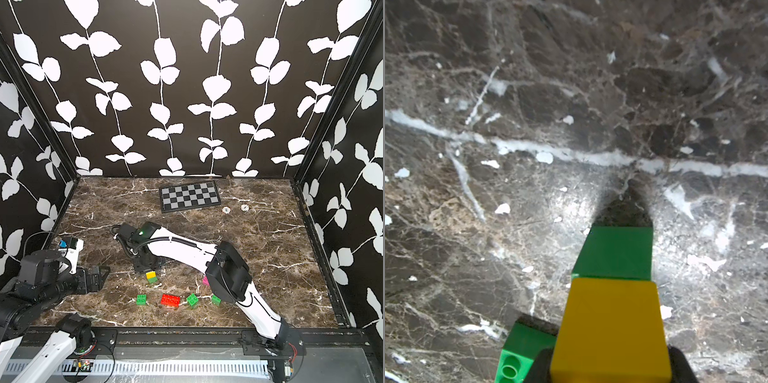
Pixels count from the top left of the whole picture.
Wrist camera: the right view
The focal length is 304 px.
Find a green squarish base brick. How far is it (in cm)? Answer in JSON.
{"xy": [614, 254], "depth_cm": 13.3}
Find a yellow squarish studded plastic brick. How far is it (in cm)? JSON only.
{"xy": [612, 325], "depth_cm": 9.2}
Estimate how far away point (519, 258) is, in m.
0.166
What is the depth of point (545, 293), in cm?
17.2
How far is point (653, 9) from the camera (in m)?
0.120
